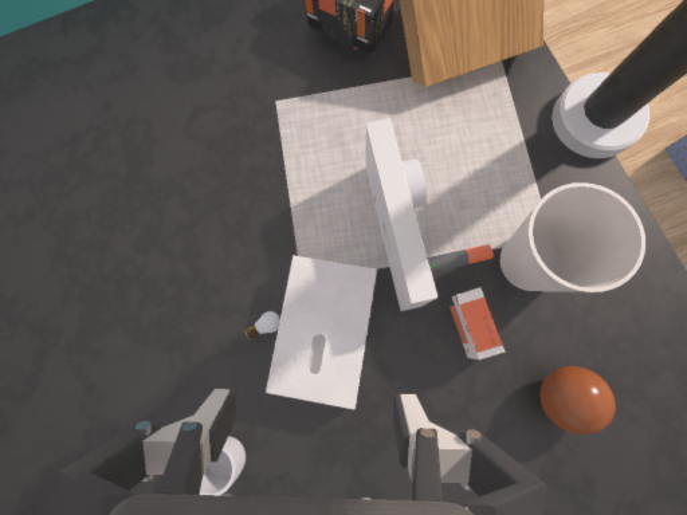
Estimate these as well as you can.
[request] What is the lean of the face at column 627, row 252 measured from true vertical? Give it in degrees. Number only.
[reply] 7
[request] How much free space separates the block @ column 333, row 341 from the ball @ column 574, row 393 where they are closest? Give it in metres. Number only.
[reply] 0.163
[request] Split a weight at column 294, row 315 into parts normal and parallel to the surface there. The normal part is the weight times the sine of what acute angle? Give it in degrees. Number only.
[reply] 90
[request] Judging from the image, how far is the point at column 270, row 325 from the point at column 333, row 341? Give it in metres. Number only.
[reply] 0.067
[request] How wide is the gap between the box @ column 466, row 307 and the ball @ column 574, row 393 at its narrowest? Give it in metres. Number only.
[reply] 0.047
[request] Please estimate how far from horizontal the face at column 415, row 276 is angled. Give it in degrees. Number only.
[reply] 0
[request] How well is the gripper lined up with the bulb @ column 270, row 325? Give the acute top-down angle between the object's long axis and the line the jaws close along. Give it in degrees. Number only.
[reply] 29
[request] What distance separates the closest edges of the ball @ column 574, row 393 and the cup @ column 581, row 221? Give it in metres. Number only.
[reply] 0.068
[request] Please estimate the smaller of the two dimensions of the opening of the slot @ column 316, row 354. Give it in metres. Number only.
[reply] 0.012
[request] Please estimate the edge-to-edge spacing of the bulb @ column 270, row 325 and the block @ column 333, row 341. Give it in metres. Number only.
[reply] 0.005
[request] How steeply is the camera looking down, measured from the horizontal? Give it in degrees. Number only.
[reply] 78
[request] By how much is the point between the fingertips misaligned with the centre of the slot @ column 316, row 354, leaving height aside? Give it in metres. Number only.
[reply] 0.026
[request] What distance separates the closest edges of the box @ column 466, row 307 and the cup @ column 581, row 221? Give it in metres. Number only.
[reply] 0.035
